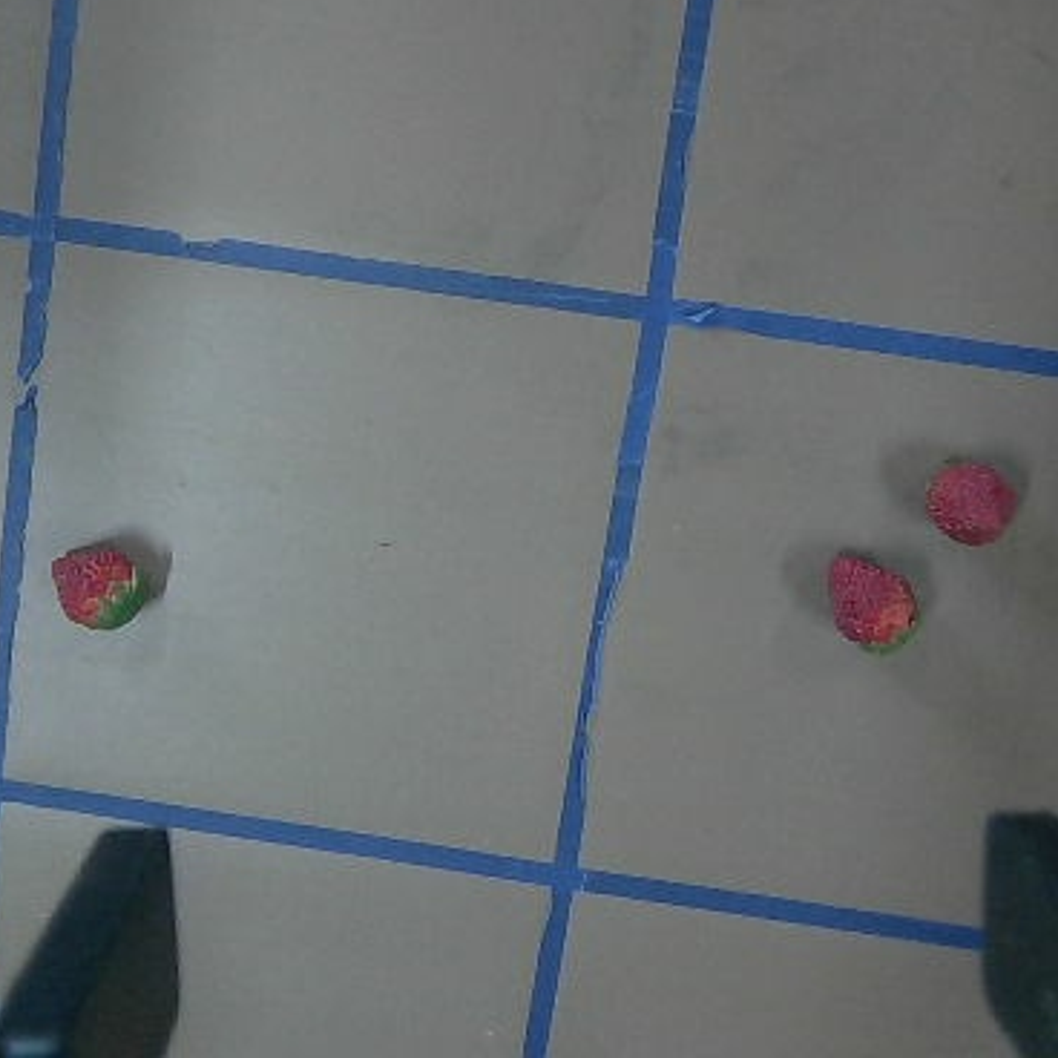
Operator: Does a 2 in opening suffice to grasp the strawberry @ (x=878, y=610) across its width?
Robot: Yep
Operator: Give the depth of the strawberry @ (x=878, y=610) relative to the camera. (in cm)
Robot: Roughly 50.0 cm
